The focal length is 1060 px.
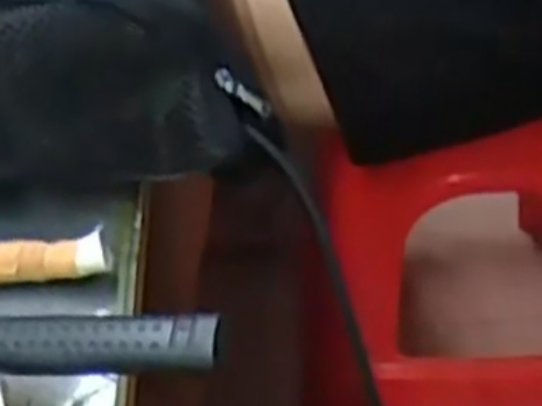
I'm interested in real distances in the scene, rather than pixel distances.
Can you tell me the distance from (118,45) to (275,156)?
77 mm

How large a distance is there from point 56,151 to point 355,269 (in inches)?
26.70

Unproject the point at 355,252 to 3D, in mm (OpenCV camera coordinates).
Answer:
(84, 50, 1073)

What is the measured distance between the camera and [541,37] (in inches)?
35.23

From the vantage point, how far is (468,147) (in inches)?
38.05

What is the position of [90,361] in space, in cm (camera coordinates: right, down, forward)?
(-5.9, 5.2, 34.5)

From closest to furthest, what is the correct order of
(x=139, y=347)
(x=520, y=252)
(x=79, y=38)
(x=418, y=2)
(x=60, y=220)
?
(x=139, y=347)
(x=79, y=38)
(x=60, y=220)
(x=418, y=2)
(x=520, y=252)

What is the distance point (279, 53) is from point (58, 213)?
1.639ft

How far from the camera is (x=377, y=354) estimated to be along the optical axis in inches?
44.88

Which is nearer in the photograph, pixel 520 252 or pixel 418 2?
pixel 418 2

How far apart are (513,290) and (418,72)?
0.595 meters

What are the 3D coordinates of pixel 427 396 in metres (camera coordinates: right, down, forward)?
(0.170, 0.210, 1.166)

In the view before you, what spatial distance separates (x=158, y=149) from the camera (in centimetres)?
43.6

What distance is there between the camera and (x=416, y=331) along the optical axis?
1.401 metres

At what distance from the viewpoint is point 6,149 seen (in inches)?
17.03

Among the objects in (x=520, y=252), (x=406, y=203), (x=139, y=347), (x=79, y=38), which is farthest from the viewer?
(x=520, y=252)

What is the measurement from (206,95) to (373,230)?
2.096 feet

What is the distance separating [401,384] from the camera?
1157mm

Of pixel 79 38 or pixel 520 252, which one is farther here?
pixel 520 252

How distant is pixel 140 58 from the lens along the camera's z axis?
42.0 centimetres

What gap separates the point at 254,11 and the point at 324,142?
13.2 centimetres

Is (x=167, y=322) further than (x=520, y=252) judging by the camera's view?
No

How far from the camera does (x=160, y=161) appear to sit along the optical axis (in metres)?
0.440
